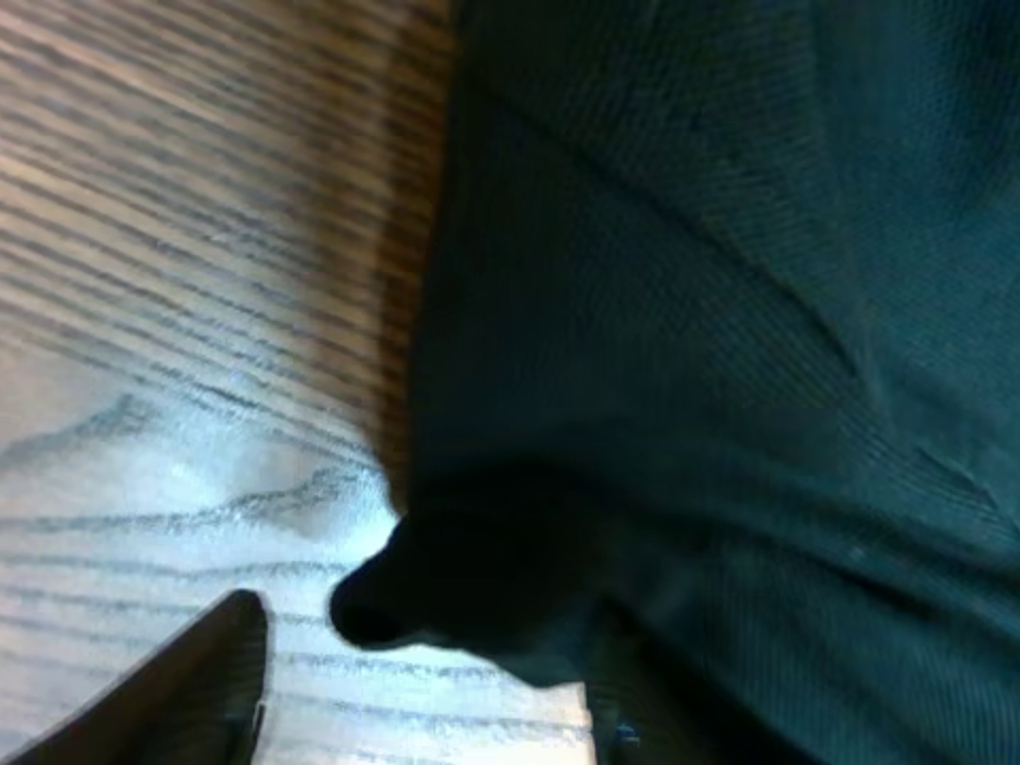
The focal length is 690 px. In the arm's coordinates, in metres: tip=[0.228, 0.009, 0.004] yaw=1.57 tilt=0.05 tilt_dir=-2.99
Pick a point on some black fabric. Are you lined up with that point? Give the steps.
Black fabric: pixel (761, 360)
Going straight down, the gripper lands at: (427, 572)
Error right in the picture ≈ 0.044 m
Error up in the picture ≈ 0.036 m
Picture right, in the arm's axes = (cos(yaw), sin(yaw)) = (cos(1.57), sin(1.57)) = (0.001, 1.000)
Picture up, in the arm's axes = (-sin(yaw), cos(yaw)) = (-1.000, 0.001)
Move = error right × picture right + error up × picture up = 0.044 × (0.001, 1.000) + 0.036 × (-1.000, 0.001) = (-0.036, 0.044) m
Target = tip + move = (0.228, 0.009) + (-0.036, 0.044) = (0.192, 0.053) m
Length of the move = √((-0.036)² + 0.044²) = 0.057 m
Lined up (within 0.02 m)? 0.057 ≥ 0.02, so no
